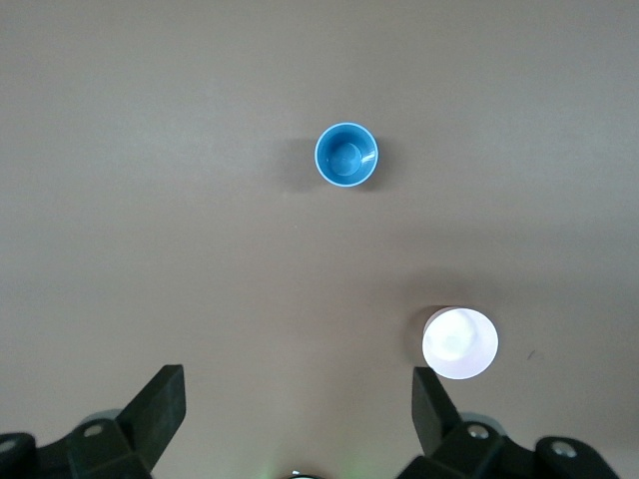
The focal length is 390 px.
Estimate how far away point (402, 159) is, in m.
0.604
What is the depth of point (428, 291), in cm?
63.6
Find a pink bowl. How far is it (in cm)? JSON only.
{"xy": [460, 342], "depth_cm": 62.9}
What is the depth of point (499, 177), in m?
0.603
